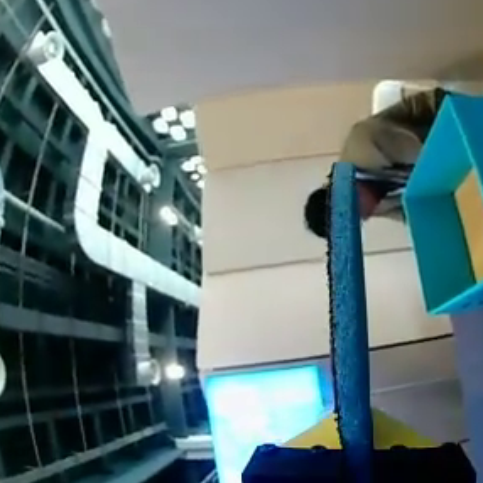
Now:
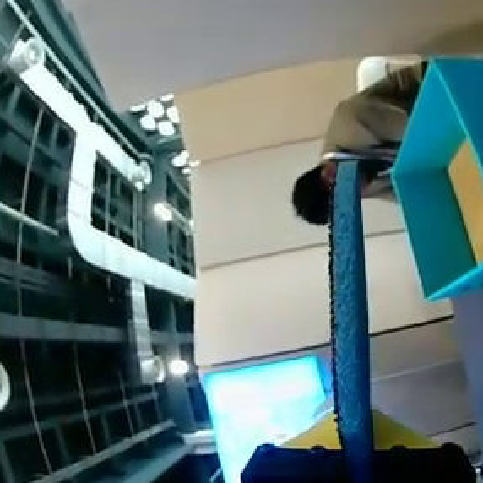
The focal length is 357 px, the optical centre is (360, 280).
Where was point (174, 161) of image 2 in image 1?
[184, 166]
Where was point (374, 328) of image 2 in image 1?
[373, 341]
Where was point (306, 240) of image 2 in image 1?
[315, 253]
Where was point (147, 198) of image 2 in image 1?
[154, 201]
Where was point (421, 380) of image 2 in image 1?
[417, 397]
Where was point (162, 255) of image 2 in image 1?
[165, 259]
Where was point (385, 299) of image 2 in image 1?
[387, 315]
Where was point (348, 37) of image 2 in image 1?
[366, 61]
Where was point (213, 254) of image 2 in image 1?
[222, 260]
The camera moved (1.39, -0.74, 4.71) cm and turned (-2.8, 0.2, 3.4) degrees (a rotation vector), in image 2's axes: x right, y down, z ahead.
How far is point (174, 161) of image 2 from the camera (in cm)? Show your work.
Match in image 1: (184, 166)
Lens distortion: too large to triangulate
Estimated depth ≈ 608.5 cm
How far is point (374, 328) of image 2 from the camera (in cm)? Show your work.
Match in image 1: (373, 341)
Lens distortion: small
With the camera's turn undone = (373, 341) rotated by (2.8, -0.2, -3.4) degrees = (375, 322)
Disparity in y = 322 - 328 = -6 px, too small to triangulate
Estimated depth ≈ 200.2 cm
